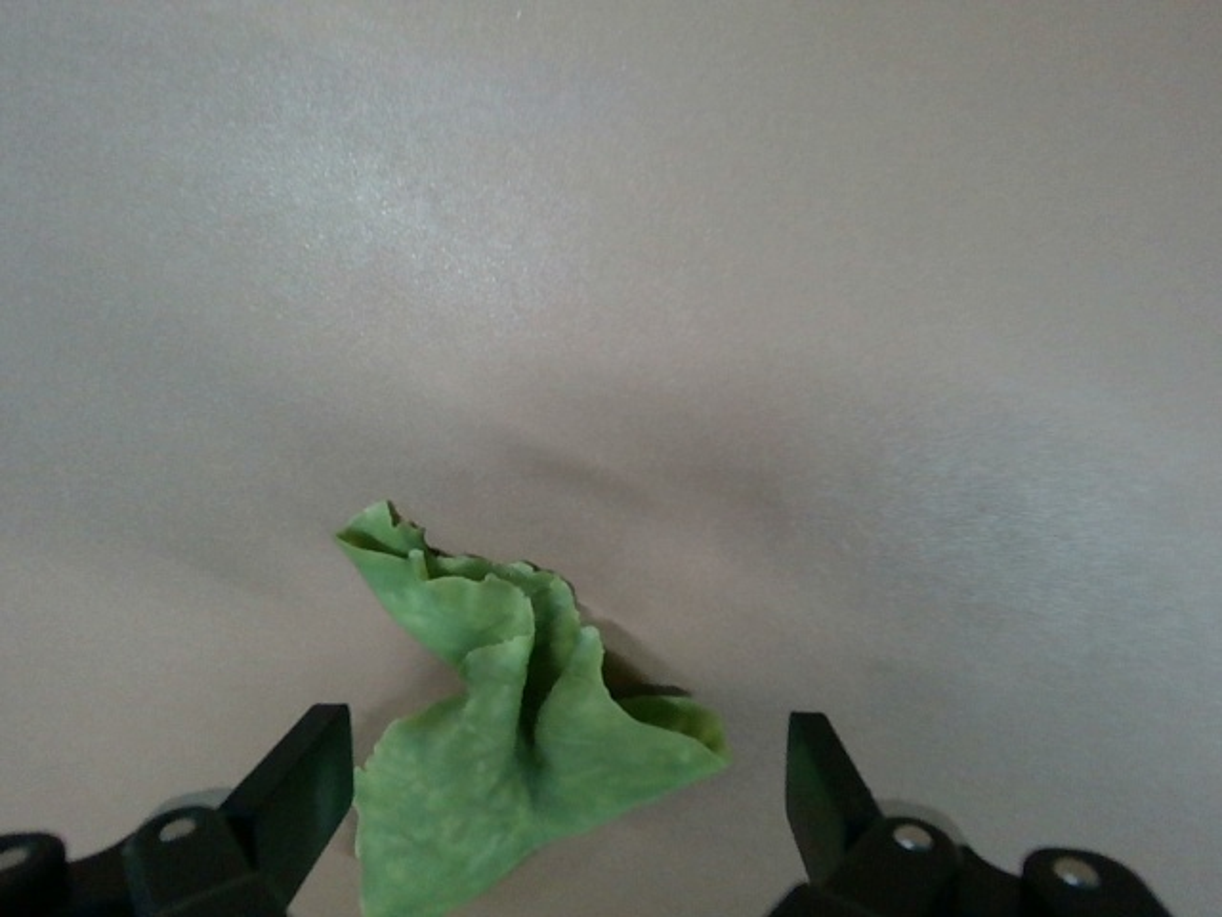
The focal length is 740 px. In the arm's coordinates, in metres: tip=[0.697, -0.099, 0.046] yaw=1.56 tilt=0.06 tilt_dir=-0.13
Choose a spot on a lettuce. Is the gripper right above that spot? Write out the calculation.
Lettuce: at (516, 736)
Going straight down, the gripper lands at: (577, 697)
Gap right in the picture ≈ -0.018 m
Gap up in the picture ≈ -0.016 m
Picture right, in the arm's axes = (cos(yaw), sin(yaw)) = (cos(1.56), sin(1.56)) = (0.011, 1.000)
Picture up, in the arm's axes = (-sin(yaw), cos(yaw)) = (-1.000, 0.011)
Move = gap right × picture right + gap up × picture up = -0.018 × (0.011, 1.000) + (-0.016) × (-1.000, 0.011) = (0.016, -0.018) m
Goal = tip + move = (0.697, -0.099) + (0.016, -0.018) = (0.713, -0.117) m
Length of the move = √(0.016² + (-0.018)²) = 0.024 m
Lined up (within 0.02 m)? 0.024 ≥ 0.02, so no
